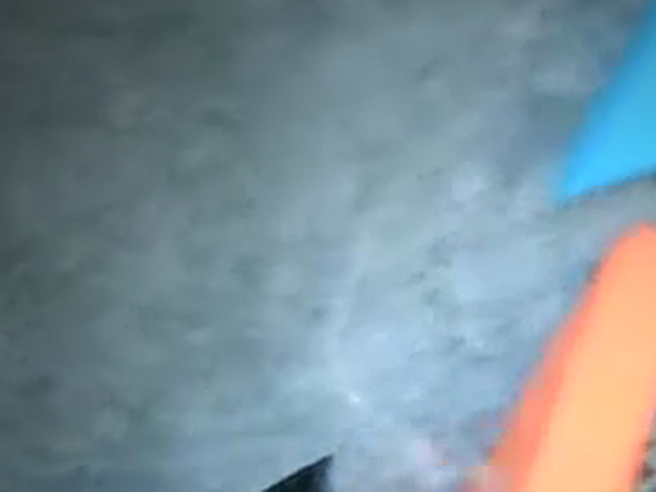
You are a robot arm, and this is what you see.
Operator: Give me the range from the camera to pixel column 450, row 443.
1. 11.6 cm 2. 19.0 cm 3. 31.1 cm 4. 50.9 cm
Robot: 1. 11.6 cm
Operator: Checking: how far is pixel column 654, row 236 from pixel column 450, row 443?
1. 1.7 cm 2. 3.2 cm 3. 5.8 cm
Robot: 2. 3.2 cm
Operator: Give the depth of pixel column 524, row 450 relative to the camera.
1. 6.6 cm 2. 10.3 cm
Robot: 2. 10.3 cm
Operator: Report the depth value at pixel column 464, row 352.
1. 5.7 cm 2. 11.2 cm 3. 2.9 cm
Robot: 2. 11.2 cm
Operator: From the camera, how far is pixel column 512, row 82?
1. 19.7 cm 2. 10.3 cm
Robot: 2. 10.3 cm
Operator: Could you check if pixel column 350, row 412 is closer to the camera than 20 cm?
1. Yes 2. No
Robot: 1. Yes
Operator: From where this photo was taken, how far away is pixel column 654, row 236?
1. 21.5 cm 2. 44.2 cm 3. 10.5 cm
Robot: 3. 10.5 cm
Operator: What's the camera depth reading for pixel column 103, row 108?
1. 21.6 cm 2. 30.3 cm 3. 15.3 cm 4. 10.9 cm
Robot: 4. 10.9 cm
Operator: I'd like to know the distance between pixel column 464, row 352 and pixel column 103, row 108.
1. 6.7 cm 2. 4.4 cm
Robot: 2. 4.4 cm
